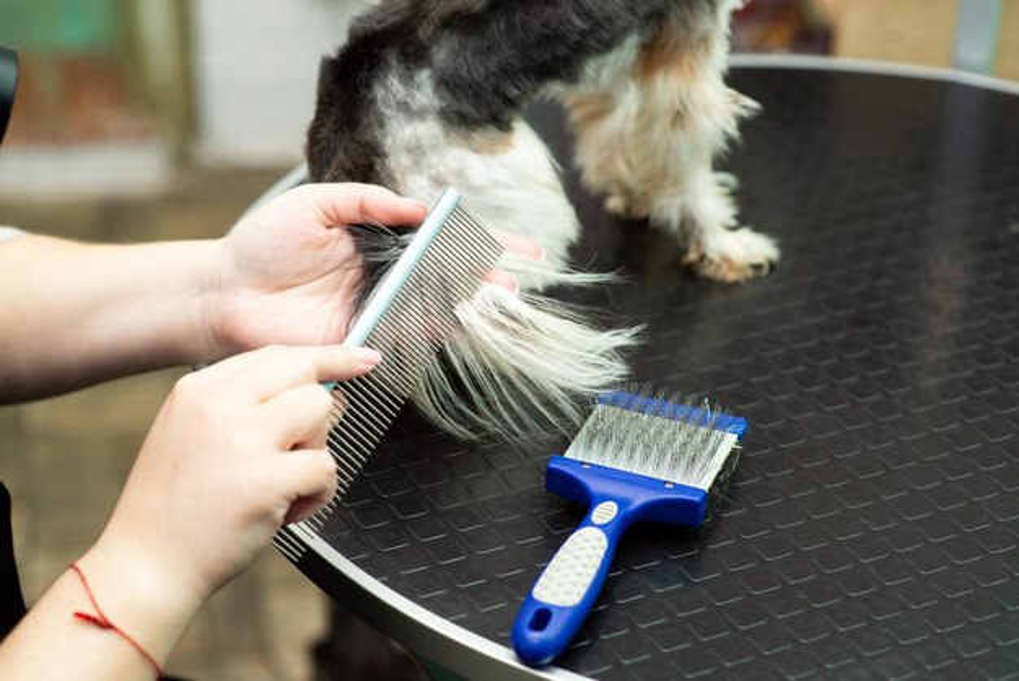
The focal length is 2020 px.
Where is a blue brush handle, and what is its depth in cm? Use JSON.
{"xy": [591, 548], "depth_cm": 95.6}
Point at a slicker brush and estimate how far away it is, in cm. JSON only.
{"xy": [622, 496], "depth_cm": 98.6}
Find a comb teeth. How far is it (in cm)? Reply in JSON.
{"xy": [407, 333], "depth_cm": 103.9}
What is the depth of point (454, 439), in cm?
109.8
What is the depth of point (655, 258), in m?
1.29
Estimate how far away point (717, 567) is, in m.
0.99
